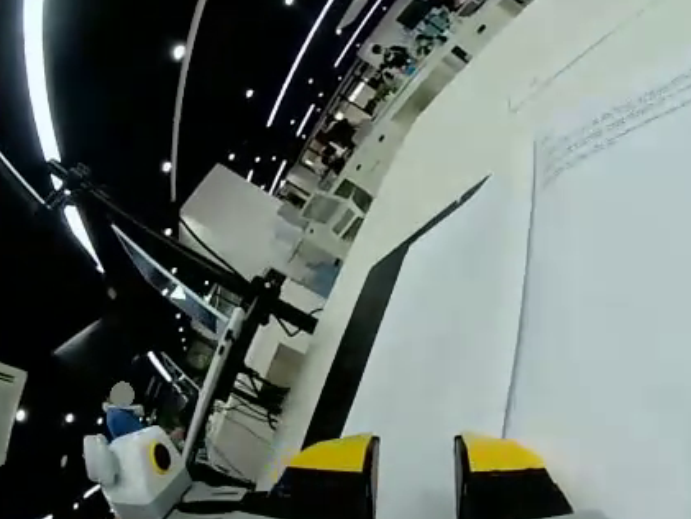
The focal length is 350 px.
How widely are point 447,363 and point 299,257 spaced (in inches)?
169.57

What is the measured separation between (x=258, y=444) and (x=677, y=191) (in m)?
1.77

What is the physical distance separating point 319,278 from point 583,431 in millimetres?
4211

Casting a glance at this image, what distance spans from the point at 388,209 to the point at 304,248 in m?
3.78

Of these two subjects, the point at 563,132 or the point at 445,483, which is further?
the point at 563,132

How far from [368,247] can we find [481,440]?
19.03 inches

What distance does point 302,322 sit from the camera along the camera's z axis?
0.67 m

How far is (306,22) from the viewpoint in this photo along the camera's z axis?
164.32 inches

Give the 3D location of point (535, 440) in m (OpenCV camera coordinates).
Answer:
(0.064, 0.062, 0.094)

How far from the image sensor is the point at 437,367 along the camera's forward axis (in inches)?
7.36

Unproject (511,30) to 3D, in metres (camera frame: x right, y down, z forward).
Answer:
(0.336, -0.526, 0.588)

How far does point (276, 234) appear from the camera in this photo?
4.44 m

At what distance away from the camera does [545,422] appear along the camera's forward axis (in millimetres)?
95

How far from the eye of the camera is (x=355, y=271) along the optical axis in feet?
1.82

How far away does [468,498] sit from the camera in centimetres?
6.4

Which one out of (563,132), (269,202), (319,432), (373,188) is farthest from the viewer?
(269,202)

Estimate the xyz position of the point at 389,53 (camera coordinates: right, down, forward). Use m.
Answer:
(0.572, -3.389, 4.951)

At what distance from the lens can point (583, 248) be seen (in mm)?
122

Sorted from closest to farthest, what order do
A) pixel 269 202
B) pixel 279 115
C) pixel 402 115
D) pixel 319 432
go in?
1. pixel 319 432
2. pixel 402 115
3. pixel 269 202
4. pixel 279 115

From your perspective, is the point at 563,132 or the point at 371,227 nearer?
the point at 563,132

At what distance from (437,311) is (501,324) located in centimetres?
7.6

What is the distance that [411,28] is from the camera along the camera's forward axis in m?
4.75

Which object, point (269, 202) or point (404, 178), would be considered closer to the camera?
point (404, 178)
